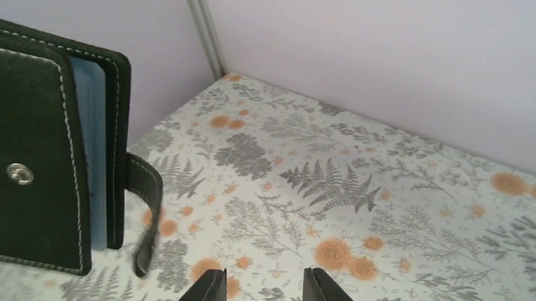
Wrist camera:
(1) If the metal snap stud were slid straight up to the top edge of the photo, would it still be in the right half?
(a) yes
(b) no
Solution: (b)
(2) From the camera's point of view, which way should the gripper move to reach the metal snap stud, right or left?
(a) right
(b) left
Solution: (b)
